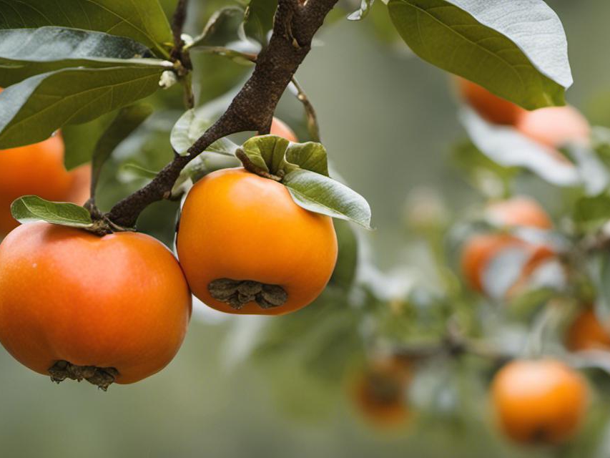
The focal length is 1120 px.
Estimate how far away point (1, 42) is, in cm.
39.2
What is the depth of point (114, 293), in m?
0.377
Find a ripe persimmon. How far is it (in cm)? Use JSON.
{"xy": [87, 303], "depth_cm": 37.6}
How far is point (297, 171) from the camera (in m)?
0.397
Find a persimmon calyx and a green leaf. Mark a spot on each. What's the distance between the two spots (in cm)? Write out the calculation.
Persimmon calyx: at (247, 293), depth: about 39.2 cm
Green leaf: at (46, 110), depth: about 40.2 cm
Difference across the image: about 9.9 cm
Depth difference = 40.2 - 39.2 = 1.0 cm
Total distance = sqrt(difference across the image^2 + depth difference^2) = sqrt(9.9^2 + 1.0^2) = 10.0 cm
